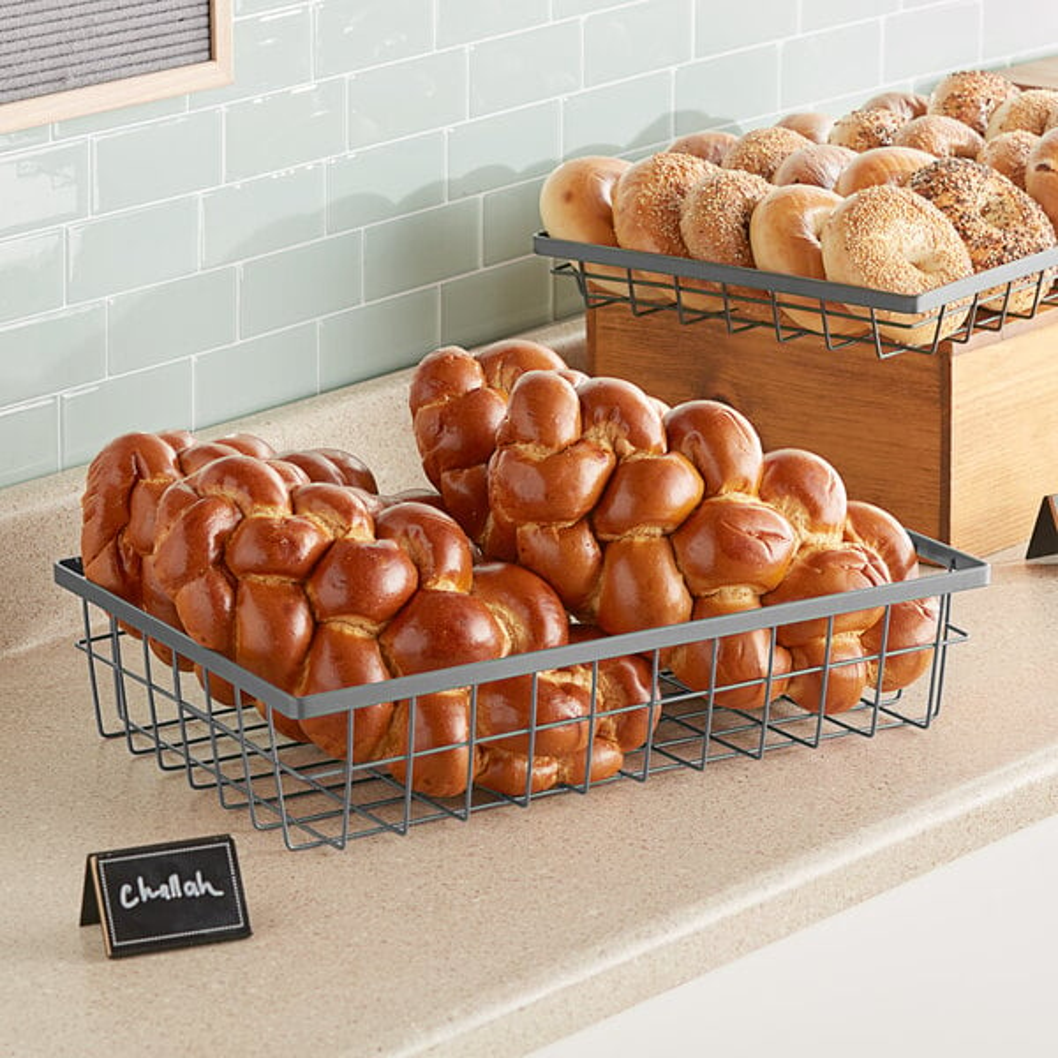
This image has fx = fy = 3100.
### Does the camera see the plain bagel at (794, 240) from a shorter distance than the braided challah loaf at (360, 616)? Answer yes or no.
No.

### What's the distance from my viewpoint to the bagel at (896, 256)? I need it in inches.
Around 82.6 inches.

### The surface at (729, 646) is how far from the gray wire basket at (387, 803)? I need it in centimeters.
Around 22.3 centimeters.

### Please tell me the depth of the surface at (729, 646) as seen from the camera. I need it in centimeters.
Around 184.4 centimeters.

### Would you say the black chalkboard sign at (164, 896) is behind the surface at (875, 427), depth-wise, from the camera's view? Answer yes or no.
No.

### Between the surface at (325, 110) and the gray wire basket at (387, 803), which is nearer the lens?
The gray wire basket at (387, 803).

